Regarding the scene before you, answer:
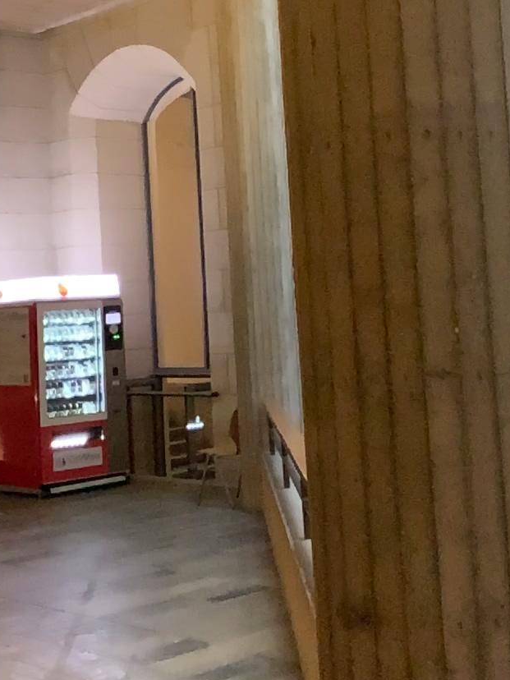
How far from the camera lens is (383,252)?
2.35m

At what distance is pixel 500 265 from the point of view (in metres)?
2.35

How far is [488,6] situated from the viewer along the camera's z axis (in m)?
2.34

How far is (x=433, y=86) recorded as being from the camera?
2305 mm

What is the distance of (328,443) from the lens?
8.09 feet

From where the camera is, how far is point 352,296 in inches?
94.8

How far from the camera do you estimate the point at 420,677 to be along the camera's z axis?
237 centimetres
